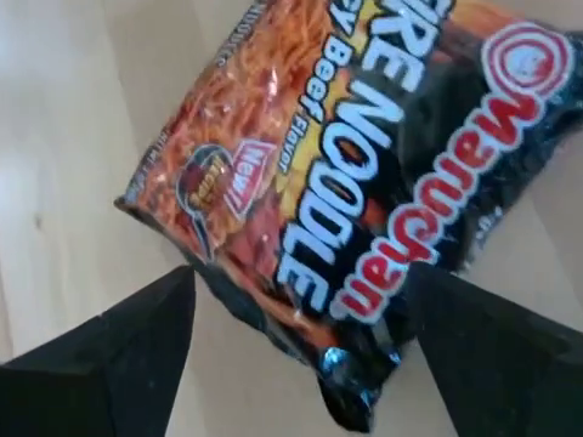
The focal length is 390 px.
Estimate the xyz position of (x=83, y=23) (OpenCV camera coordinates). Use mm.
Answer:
(-110, -103, 198)

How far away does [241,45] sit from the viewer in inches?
5.17

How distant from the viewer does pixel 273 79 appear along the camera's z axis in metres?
0.123

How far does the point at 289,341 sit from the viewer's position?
0.394ft

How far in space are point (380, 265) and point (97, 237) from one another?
130 millimetres

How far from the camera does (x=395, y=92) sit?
0.112m

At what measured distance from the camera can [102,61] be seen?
0.624 feet

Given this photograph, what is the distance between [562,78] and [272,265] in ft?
0.304

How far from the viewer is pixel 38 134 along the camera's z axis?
193mm

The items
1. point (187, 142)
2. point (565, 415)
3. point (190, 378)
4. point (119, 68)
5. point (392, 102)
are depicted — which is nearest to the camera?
point (565, 415)

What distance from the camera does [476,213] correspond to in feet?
0.372

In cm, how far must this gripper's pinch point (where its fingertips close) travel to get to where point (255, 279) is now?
1.6

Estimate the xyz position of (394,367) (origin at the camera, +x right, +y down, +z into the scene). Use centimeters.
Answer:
(2.9, 4.3, 11.5)

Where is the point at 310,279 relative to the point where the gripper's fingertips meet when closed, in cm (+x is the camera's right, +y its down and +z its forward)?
(0.4, -0.1, 0.6)

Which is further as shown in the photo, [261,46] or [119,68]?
[119,68]

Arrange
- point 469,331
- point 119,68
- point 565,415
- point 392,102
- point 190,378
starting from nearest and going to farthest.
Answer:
point 565,415 < point 469,331 < point 392,102 < point 190,378 < point 119,68

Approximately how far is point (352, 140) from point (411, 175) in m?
0.019

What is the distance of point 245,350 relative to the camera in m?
0.152

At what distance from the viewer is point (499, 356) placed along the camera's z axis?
74mm

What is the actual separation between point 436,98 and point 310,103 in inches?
1.36

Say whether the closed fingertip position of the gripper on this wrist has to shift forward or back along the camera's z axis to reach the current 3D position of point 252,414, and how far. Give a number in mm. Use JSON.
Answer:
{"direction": "forward", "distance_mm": 38}

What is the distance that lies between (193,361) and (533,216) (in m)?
0.135

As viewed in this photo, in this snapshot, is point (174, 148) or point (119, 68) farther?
point (119, 68)

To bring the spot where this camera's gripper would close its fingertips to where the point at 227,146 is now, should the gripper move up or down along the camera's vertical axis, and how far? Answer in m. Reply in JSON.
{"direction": "up", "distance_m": 0.042}

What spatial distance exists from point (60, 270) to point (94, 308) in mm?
27

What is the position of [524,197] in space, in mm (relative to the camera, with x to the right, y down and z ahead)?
(78, -7, 138)

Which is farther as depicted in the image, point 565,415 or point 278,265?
point 278,265
